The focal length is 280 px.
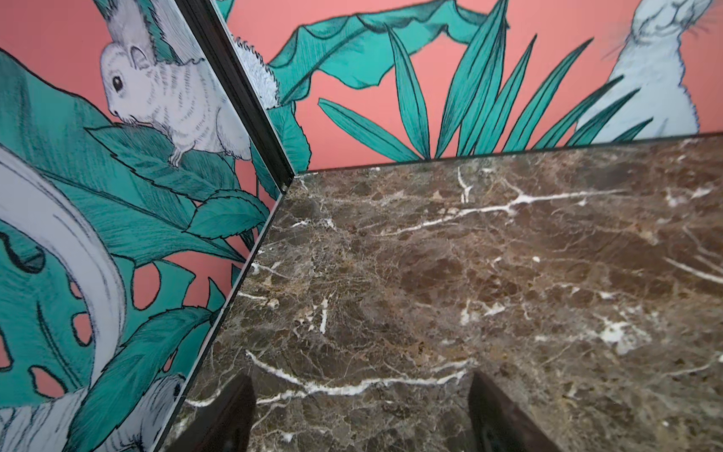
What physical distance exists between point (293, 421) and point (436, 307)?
0.554 feet

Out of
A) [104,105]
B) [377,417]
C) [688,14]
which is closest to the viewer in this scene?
[377,417]

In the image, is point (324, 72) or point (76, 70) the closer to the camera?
point (76, 70)

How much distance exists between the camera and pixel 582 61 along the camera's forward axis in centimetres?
35.5

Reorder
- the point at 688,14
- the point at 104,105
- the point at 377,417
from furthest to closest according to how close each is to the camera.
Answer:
the point at 688,14
the point at 104,105
the point at 377,417

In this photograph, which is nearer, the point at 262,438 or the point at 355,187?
the point at 262,438

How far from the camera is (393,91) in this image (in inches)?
16.58

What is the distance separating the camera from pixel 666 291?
9.97 inches

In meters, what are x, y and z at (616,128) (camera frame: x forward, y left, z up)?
(0.399, -0.352, 0.126)

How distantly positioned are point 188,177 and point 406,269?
11.89 inches

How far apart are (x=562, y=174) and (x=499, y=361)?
24.6cm

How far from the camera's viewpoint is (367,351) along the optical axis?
283 millimetres

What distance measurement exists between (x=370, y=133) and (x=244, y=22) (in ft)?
0.753

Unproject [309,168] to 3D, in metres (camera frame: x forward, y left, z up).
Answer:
(0.547, 0.100, 0.104)

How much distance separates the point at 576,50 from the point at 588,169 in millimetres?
135

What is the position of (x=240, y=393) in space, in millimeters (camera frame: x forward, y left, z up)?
(86, 37, -47)

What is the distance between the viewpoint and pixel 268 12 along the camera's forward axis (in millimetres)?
381

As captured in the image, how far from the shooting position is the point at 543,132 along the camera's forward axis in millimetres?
421

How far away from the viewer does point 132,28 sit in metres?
0.310

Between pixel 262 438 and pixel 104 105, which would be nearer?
pixel 262 438

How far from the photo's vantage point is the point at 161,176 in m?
0.336

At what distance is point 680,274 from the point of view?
0.850ft

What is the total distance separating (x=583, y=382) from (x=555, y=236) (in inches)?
5.49
